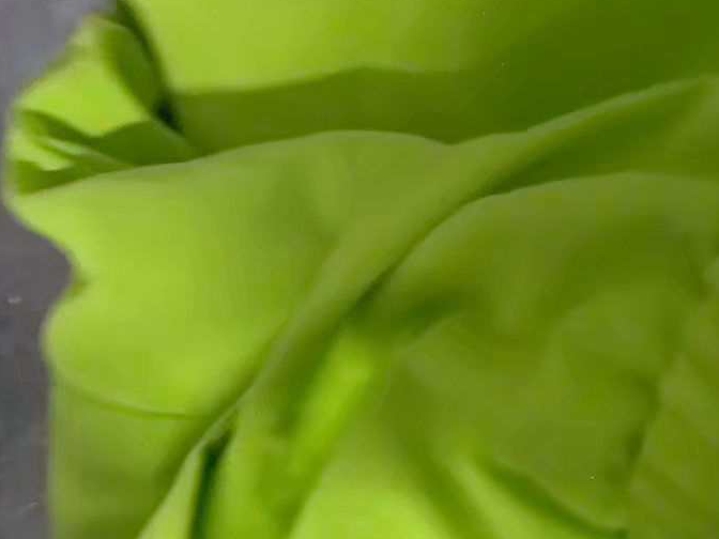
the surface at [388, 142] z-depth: 13.2 centimetres
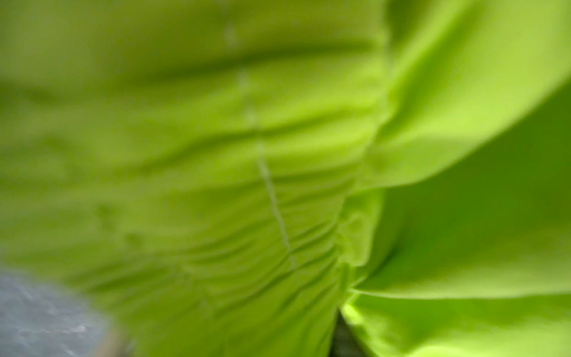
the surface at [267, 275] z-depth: 9.3 centimetres
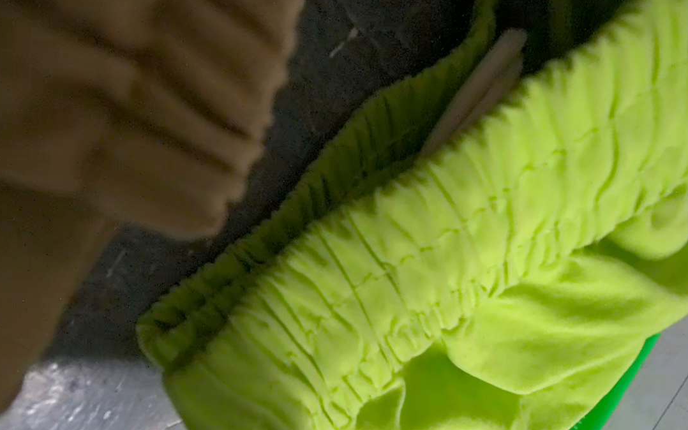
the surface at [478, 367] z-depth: 12.3 centimetres
